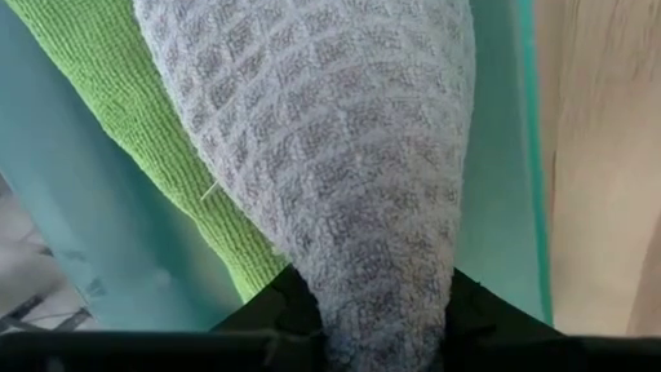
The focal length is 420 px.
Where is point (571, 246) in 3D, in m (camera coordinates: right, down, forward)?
(0.083, 0.021, 0.145)

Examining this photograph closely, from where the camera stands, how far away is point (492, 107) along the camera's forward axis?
0.419 feet

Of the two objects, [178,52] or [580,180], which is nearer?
[178,52]

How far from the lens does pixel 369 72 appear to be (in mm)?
76

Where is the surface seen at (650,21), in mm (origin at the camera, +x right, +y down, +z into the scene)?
(82, -42, 106)

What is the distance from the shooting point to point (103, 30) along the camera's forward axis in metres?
0.122

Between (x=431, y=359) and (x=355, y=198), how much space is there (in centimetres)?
3.0

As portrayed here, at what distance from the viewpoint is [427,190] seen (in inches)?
3.04

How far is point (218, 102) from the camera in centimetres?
8.5

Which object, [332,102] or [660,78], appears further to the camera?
[660,78]

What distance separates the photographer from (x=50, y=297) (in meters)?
2.780

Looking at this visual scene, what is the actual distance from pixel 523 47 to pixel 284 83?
78 millimetres

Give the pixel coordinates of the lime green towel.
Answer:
[102, 85]

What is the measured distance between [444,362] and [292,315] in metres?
0.025

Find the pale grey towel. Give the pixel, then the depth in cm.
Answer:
[320, 136], 7.7 cm

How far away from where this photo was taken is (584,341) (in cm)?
3.7

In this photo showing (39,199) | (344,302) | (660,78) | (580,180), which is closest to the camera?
(344,302)

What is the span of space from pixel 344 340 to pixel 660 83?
0.360 ft

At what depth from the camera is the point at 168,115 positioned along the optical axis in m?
0.123
